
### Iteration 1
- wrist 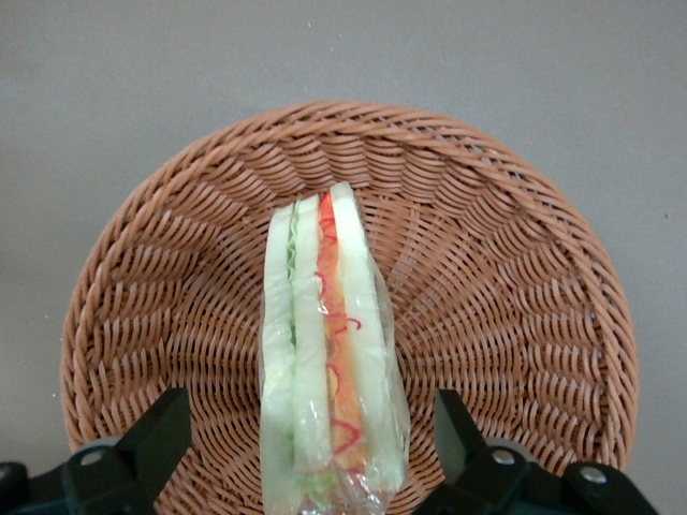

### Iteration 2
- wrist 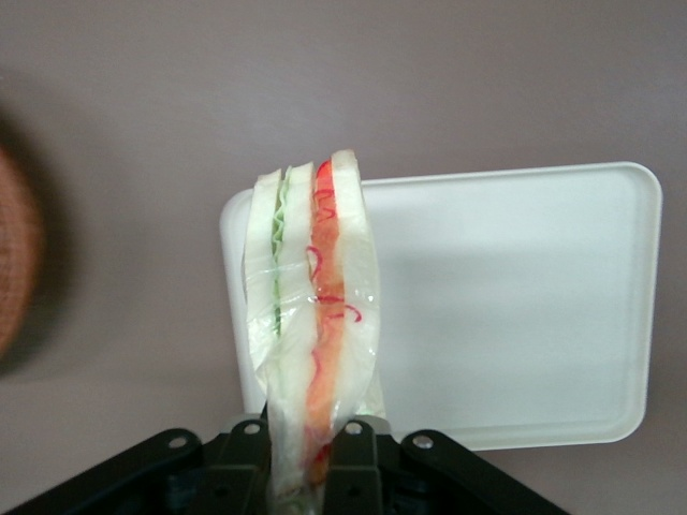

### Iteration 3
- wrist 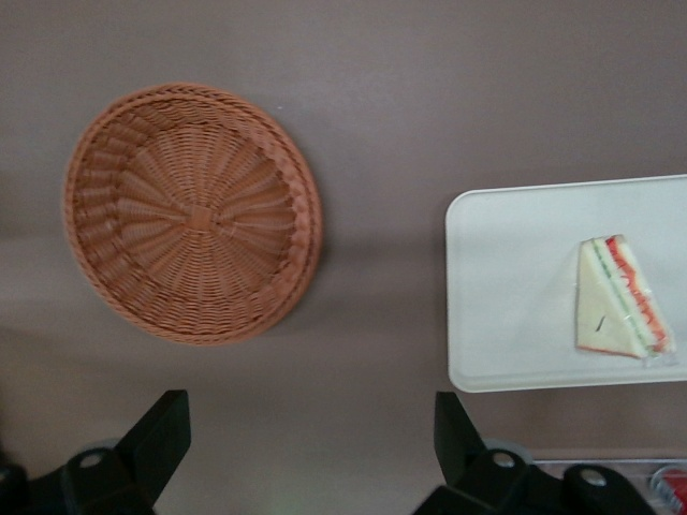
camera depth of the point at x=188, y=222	50.5 cm
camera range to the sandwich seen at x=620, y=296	46.5 cm
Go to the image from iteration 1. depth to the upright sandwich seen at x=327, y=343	16.2 cm
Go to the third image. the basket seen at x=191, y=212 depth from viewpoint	50.1 cm
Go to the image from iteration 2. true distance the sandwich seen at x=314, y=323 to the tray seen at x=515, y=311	29.7 cm
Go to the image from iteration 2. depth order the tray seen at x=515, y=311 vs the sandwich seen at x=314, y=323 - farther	The tray
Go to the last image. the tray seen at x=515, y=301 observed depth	52.7 cm
